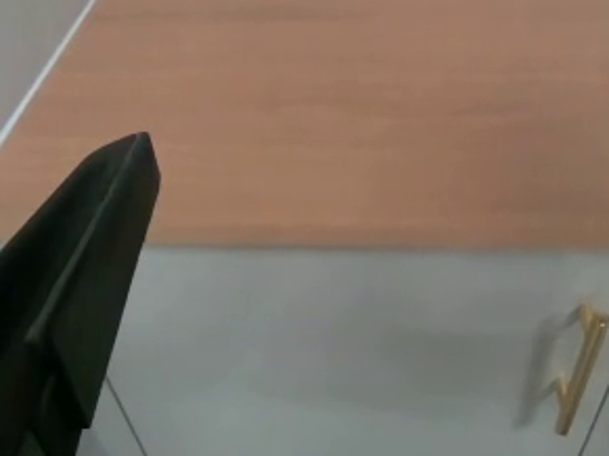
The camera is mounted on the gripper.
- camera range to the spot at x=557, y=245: 38 cm.
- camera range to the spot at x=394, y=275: 42 cm.
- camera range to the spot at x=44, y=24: 52 cm.
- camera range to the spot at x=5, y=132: 47 cm.
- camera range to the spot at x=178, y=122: 47 cm.
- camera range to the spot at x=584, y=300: 44 cm.
